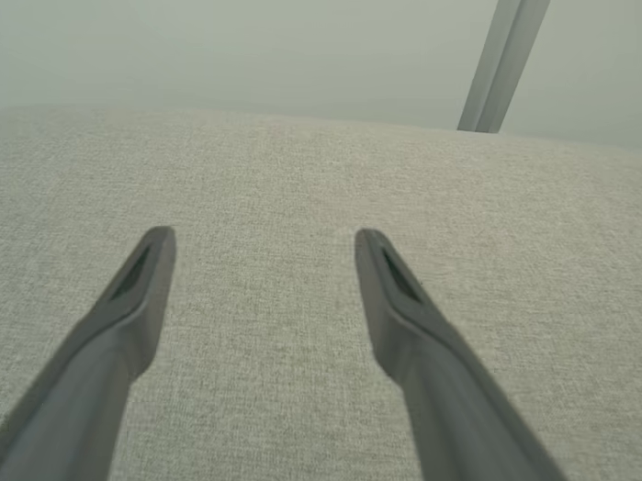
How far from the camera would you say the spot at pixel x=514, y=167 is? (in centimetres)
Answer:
Estimated at 39.2 cm.
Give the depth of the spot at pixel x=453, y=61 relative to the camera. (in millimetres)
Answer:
That's 713 mm.
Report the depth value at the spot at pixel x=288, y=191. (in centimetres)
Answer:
Looks like 31.3 cm.
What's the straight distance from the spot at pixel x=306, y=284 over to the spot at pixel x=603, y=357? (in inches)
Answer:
I'd say 5.7 in.
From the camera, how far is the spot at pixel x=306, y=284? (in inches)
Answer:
Estimated at 9.7 in.
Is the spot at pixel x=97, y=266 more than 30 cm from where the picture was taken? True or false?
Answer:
False
